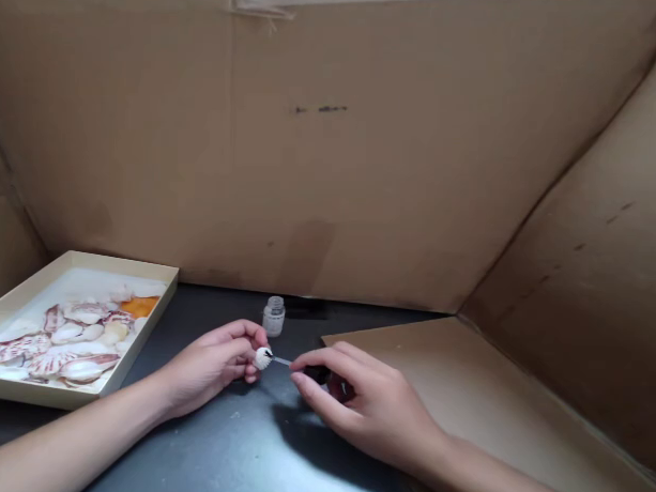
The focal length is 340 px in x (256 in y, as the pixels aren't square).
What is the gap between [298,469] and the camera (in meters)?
0.245

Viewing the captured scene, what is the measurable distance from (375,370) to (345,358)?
23 mm

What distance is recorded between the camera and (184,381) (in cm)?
23.5

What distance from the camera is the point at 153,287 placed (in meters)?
0.429

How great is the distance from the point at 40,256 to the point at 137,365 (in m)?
0.241

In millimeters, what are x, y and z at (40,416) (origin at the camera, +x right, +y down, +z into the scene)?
(-265, 213, 239)

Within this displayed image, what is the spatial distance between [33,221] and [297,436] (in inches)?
18.30

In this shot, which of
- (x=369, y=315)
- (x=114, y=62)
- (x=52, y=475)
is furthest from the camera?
(x=369, y=315)

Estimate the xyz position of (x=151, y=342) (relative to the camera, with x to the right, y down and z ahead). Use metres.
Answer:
(-0.206, 0.152, 0.348)

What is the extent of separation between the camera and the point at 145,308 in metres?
0.371

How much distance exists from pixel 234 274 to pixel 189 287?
92 mm

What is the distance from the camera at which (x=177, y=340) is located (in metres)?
0.355

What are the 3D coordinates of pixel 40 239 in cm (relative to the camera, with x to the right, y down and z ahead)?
(-39.3, -1.5, 38.3)

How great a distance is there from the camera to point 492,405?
1.153 ft

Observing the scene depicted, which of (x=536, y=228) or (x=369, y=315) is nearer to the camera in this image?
(x=536, y=228)

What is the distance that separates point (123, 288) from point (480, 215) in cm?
43.4

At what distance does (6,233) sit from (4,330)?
0.492ft

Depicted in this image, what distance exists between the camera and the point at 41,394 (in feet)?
0.701

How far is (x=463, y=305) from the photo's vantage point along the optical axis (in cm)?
47.5

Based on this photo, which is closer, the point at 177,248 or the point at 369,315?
the point at 177,248

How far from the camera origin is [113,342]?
1.017 feet

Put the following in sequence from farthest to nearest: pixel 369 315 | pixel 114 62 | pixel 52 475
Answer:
1. pixel 369 315
2. pixel 114 62
3. pixel 52 475
